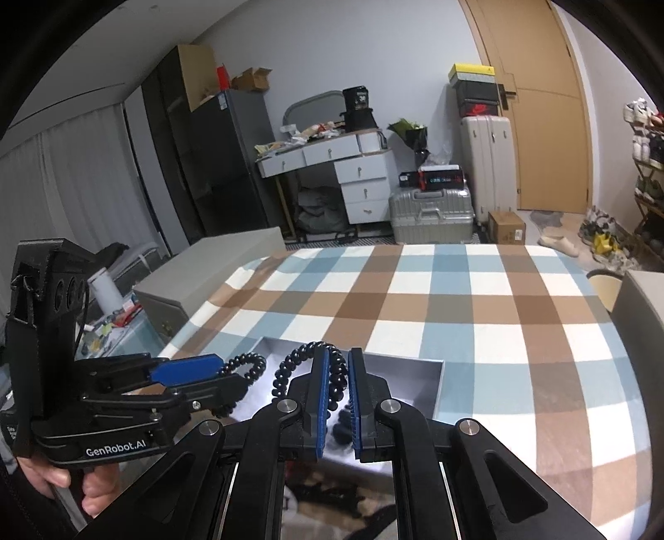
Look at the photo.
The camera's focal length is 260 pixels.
Give the depth of pixel (x=415, y=209) relative to the camera. Measure in m. Round it.
1.3 m

Give the depth of pixel (x=368, y=224) relative to the camera. Measure in m. Round it.
1.8 m

Give the depth of pixel (x=194, y=190) relative to the camera. Measure in m. Round it.
2.2 m

Give the depth of pixel (x=228, y=84) relative to the camera. Measure in m. Round it.
1.6 m

Give the depth of pixel (x=249, y=104) relative to the camera. Measure in m. Round it.
1.7 m

Give the depth of pixel (x=284, y=136) relative to the camera. Measure in m. Round it.
2.0 m

Can you measure pixel (x=415, y=209) to pixel (x=249, y=104)? Measure in m. Round it.
1.7 m

